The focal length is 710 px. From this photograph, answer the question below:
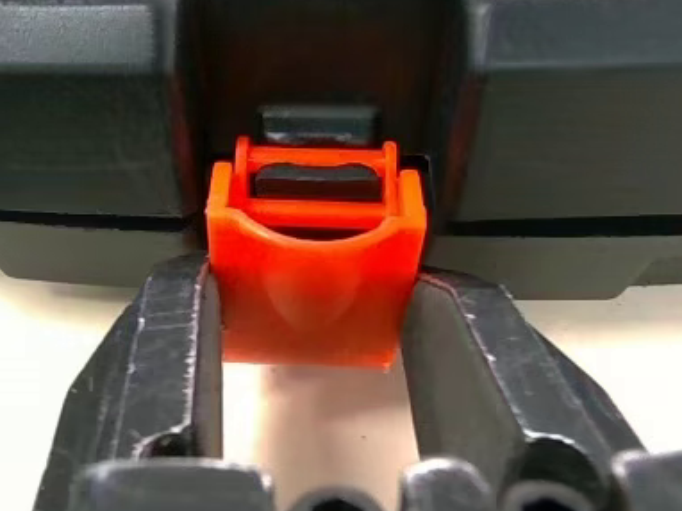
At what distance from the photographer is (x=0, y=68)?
7.8cm

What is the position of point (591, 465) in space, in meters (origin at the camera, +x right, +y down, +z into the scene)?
(0.022, 0.018, 0.065)

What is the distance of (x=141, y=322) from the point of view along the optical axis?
0.074 m

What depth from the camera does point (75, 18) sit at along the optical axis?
79 mm

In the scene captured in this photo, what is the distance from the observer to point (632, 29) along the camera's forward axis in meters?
0.080

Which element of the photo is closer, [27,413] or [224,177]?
[224,177]

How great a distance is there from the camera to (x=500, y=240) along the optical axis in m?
0.102

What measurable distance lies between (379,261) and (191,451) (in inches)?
1.46

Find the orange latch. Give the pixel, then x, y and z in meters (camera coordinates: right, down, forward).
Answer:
(315, 270), at (-0.003, 0.002, 0.089)

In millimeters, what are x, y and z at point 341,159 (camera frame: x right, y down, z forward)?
(0, -13, 95)

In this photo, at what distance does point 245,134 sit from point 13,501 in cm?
7.1

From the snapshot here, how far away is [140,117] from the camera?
0.277 ft

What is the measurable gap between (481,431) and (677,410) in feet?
0.238

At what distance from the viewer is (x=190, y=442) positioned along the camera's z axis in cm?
6.1

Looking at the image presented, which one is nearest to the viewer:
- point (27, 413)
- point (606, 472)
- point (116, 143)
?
point (606, 472)

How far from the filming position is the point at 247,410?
4.80 inches

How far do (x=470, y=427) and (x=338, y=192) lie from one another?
34 mm

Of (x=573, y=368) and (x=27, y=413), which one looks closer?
(x=573, y=368)
